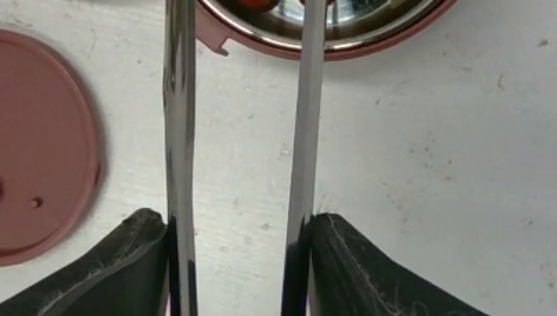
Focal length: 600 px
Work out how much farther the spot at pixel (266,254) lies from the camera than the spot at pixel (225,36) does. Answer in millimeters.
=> 104 mm.
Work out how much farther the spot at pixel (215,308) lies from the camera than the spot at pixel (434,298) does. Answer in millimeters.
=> 275 mm.
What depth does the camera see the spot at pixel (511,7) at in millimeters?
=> 323 mm.
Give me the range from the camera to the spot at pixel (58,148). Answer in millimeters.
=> 358 mm.
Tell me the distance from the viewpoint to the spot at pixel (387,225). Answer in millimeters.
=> 346 mm.
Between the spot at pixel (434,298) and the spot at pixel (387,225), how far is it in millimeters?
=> 260 mm.
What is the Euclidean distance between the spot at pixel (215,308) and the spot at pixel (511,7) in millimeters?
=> 239 mm.
